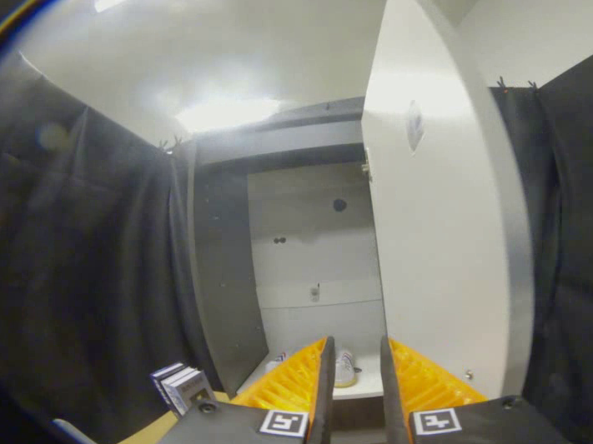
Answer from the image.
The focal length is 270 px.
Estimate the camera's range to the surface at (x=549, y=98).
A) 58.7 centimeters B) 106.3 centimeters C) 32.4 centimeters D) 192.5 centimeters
A) 58.7 centimeters
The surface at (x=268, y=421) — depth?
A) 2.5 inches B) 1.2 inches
A) 2.5 inches
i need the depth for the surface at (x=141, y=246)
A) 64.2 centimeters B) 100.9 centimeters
B) 100.9 centimeters
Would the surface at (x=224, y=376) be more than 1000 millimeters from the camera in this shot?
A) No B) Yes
A) No
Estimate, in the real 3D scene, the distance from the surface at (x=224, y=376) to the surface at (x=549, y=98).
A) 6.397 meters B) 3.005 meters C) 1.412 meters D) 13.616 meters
C) 1.412 meters
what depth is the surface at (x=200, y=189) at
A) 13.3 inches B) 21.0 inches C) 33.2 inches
B) 21.0 inches
